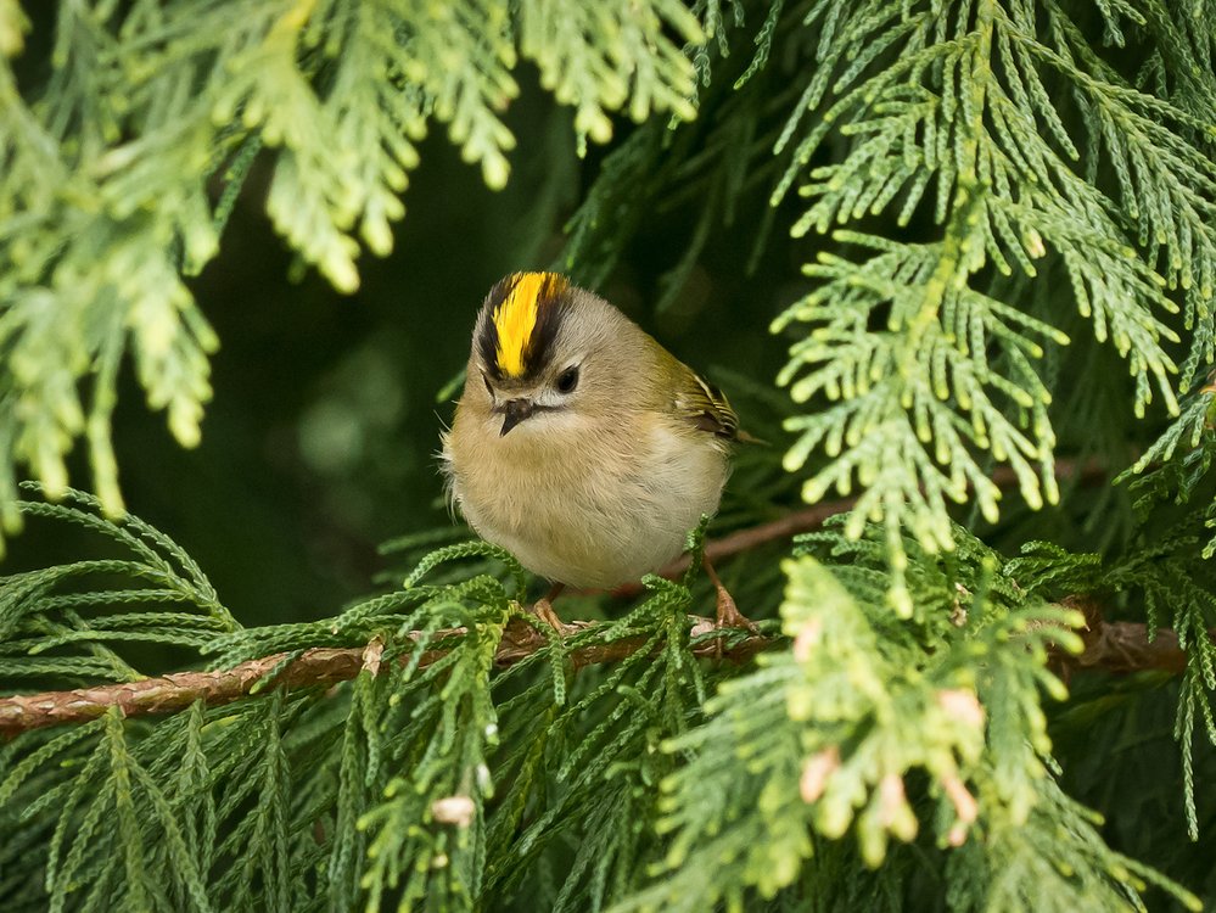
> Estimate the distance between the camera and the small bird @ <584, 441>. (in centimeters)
Approx. 27.9 centimetres.
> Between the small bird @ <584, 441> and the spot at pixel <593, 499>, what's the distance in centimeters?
Approx. 1.0 centimetres.
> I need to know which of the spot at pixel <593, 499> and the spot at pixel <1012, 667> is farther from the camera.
The spot at pixel <593, 499>.
